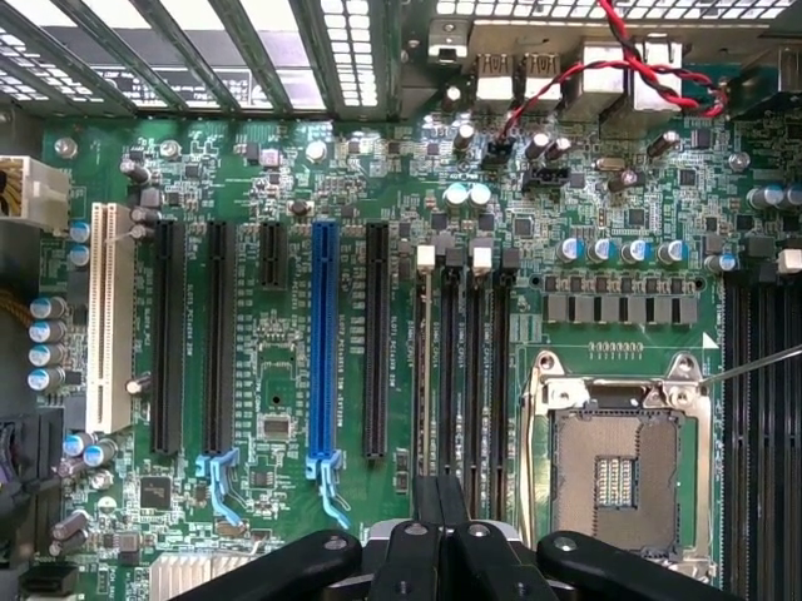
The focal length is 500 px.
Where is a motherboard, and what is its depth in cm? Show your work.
Pixel: (323, 312)
Edge pixels: (39, 361), (724, 347)
Size in pixels = √((724 − 39)² + (361 − 347)²) = 685 px
Actual size ≈ 27.0 cm
Depth = focal length × actual size ÷ size in pixels = 500 × 27.0 ÷ 685 = 19.7 cm
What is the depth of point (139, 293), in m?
0.20
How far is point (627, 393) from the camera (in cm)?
19.7
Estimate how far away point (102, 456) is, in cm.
18.7
